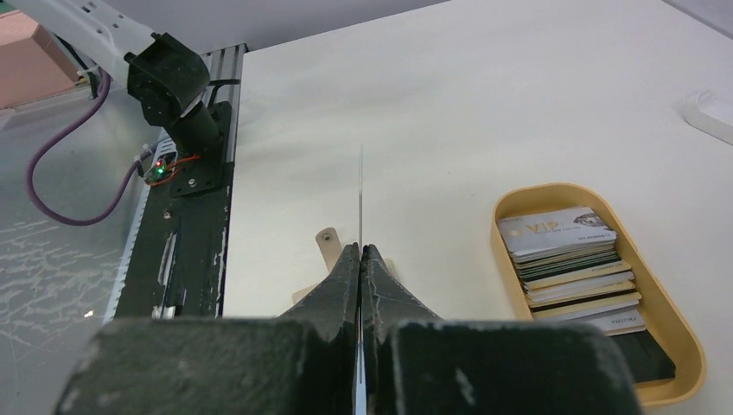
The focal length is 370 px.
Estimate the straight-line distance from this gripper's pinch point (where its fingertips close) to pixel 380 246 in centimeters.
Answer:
24.2

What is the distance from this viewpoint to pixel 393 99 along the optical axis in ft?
1.799

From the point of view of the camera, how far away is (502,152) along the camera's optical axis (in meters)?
0.444

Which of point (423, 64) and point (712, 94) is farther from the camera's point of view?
point (423, 64)

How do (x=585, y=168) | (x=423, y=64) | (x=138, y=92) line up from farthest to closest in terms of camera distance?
(x=423, y=64)
(x=138, y=92)
(x=585, y=168)

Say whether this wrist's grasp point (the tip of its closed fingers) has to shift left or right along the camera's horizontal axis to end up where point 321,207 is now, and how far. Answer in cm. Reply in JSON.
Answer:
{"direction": "left", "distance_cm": 4.8}

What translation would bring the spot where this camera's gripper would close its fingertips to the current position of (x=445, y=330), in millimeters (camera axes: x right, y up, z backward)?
(9, 6, 116)

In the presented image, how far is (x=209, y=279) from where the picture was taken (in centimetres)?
40.1

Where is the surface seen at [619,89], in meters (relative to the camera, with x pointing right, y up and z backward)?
(0.329, 0.154, -0.479)

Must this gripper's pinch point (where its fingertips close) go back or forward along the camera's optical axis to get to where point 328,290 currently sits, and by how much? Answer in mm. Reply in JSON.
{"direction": "back", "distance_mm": 54}

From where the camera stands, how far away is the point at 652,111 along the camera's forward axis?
0.444m

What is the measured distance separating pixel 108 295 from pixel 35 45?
58.7cm

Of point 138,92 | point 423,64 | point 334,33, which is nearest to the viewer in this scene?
point 138,92

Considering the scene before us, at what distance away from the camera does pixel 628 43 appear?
0.537 m

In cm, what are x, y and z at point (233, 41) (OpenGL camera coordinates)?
(-26.3, 33.6, -74.8)

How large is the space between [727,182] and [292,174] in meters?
0.466

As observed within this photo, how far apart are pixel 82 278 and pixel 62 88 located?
1.777 ft

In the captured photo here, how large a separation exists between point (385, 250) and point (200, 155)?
0.311 m

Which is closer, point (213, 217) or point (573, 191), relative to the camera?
point (573, 191)

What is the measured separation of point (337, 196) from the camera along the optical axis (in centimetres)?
44.6

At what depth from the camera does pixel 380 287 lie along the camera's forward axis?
97 mm

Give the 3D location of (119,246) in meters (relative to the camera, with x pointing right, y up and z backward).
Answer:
(-0.298, -0.046, -0.451)

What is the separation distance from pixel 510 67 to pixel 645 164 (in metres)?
0.238

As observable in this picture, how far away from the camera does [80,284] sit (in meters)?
0.423

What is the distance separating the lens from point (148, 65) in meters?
0.422

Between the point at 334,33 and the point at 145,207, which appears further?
the point at 334,33

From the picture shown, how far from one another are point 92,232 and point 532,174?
1.783ft
